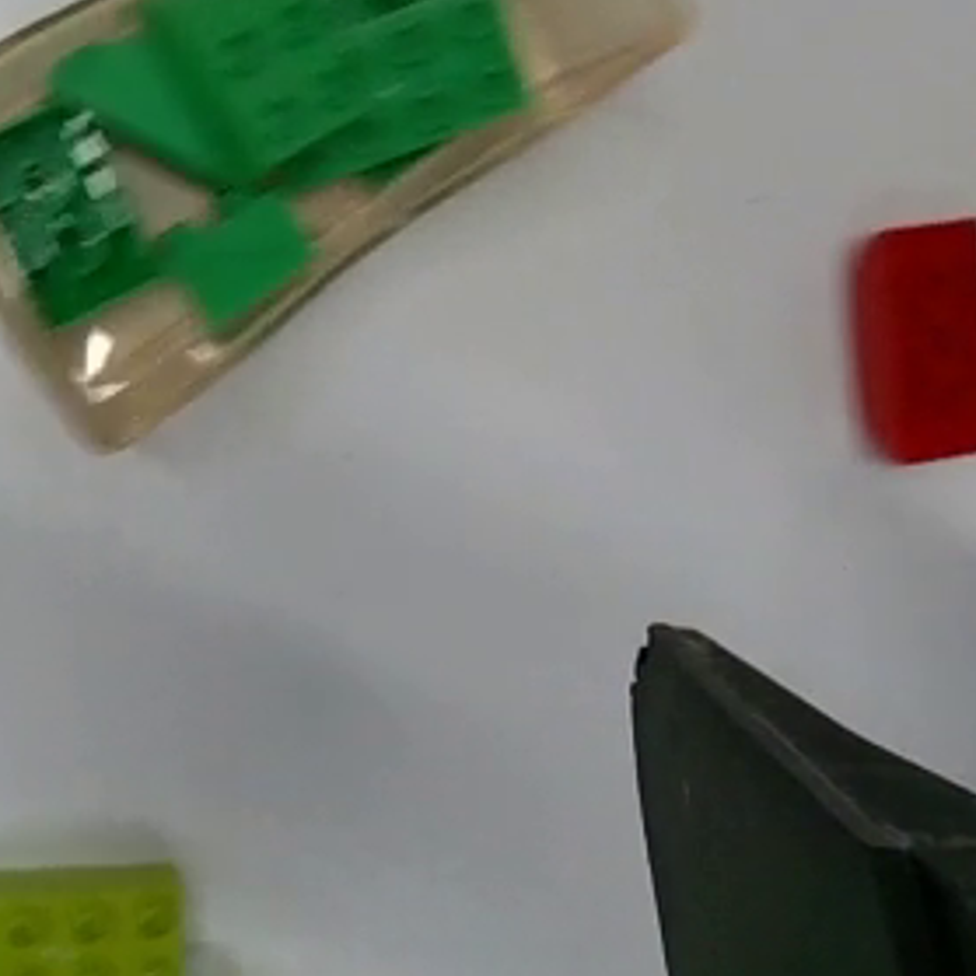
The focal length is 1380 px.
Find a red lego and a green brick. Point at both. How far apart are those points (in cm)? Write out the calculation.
Red lego: pixel (921, 355), depth ~ 36.7 cm
Green brick: pixel (68, 939), depth ~ 34.0 cm
Difference across the image ~ 26.8 cm
Depth difference = 36.7 - 34.0 = 2.7 cm
Total distance = sqrt(difference across the image**2 + depth difference**2) = sqrt(26.8**2 + 2.7**2) = 26.9 cm
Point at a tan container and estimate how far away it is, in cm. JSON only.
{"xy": [596, 1], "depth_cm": 35.8}
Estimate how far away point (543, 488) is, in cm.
37.1
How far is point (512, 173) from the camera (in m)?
0.36
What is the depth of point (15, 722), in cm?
35.1
